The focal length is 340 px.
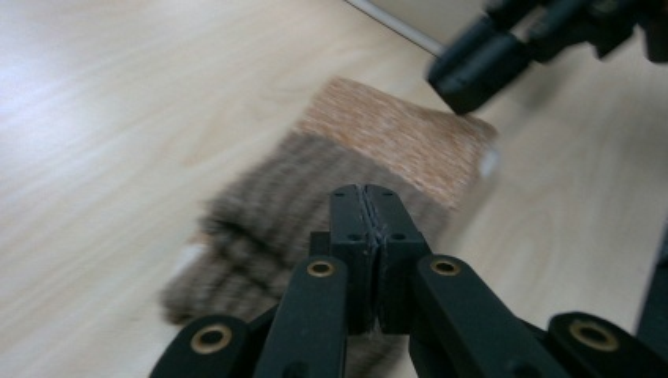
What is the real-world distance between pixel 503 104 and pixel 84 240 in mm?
297

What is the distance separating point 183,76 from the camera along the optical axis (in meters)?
0.246

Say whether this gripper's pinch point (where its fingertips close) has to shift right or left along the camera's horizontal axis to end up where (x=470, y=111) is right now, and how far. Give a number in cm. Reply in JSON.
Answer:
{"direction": "right", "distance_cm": 5.7}

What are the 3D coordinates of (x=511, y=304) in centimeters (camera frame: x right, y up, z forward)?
(9.2, -6.0, 17.4)

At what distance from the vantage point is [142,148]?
0.667 ft

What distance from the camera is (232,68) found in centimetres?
25.8

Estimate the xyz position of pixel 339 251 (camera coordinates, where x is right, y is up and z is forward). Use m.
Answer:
(0.002, -0.013, 0.073)

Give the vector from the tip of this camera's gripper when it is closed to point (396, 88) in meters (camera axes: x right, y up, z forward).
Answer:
(0.040, 0.085, 0.156)

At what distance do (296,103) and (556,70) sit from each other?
25.4 centimetres

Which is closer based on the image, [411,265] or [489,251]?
[411,265]

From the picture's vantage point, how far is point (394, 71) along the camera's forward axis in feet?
0.926

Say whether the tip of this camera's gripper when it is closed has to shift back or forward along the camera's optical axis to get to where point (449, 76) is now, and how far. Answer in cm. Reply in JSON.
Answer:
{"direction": "forward", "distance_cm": 5.5}

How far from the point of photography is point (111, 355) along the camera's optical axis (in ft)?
0.458

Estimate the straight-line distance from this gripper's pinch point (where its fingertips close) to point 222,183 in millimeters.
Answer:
112

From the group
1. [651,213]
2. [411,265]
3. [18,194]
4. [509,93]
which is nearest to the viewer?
[411,265]

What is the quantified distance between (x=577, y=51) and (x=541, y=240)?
0.262m

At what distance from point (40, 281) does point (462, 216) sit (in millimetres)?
217

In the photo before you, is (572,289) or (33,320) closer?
(33,320)

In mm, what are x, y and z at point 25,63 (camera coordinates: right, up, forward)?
(-211, 86, 234)

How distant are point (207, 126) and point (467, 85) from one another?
156mm

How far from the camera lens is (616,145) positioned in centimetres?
26.1

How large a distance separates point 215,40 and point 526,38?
0.750 ft

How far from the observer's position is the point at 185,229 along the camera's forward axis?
176mm

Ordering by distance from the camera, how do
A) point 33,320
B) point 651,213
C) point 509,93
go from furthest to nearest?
point 509,93
point 651,213
point 33,320

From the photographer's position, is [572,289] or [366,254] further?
[572,289]

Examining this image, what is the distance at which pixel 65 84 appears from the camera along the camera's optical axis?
227mm

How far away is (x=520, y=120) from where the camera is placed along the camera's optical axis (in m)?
0.266
